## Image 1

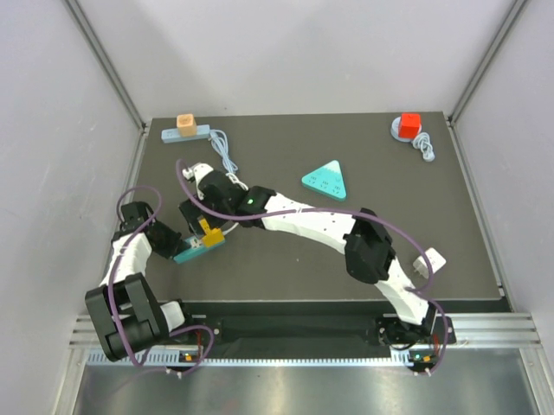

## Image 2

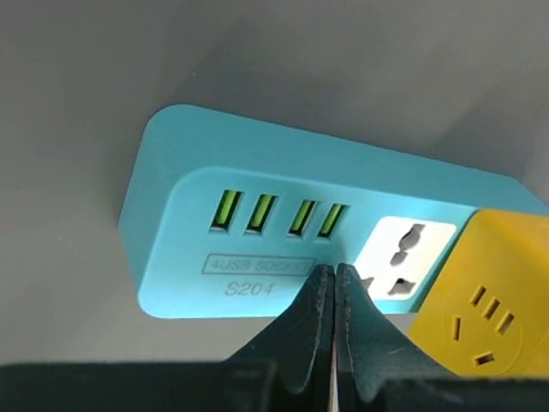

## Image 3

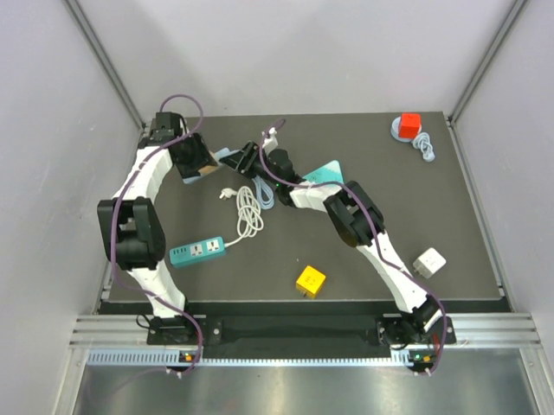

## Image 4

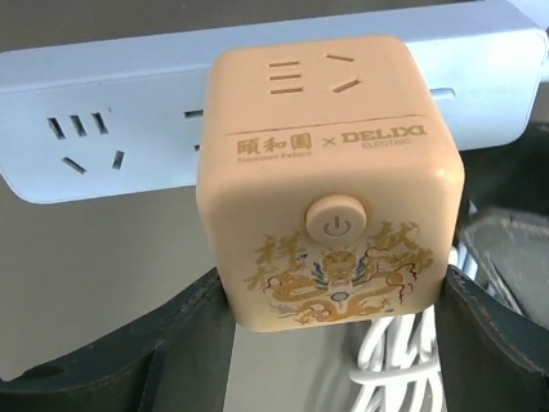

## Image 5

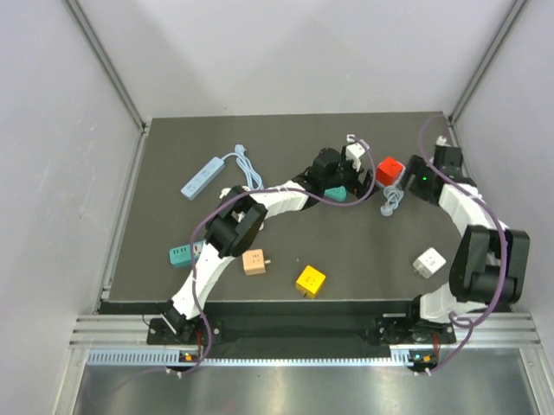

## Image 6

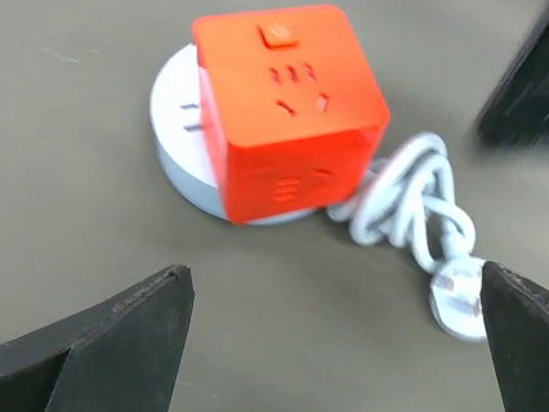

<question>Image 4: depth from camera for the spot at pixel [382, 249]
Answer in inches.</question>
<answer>4.7 in</answer>
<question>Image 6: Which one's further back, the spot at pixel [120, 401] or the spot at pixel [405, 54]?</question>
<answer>the spot at pixel [405, 54]</answer>
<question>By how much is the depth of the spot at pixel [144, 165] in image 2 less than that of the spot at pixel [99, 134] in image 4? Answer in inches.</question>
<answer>1.1 in</answer>
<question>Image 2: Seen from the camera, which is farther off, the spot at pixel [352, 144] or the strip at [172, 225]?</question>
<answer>the spot at pixel [352, 144]</answer>
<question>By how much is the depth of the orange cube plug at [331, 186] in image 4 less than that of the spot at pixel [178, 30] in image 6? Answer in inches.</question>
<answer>7.6 in</answer>
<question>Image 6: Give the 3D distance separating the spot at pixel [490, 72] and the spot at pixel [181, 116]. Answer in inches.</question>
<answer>7.9 in</answer>
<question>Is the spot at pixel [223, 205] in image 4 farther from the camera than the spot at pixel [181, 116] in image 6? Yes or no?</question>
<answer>no</answer>
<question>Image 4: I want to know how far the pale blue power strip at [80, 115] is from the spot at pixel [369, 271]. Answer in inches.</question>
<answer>4.0 in</answer>
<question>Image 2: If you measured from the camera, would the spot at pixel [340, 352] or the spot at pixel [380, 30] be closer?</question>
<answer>the spot at pixel [340, 352]</answer>
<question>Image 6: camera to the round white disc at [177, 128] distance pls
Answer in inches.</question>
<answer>9.0 in</answer>
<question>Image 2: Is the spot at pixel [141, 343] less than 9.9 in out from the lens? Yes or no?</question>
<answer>yes</answer>
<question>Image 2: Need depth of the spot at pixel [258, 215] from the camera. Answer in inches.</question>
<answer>5.3 in</answer>
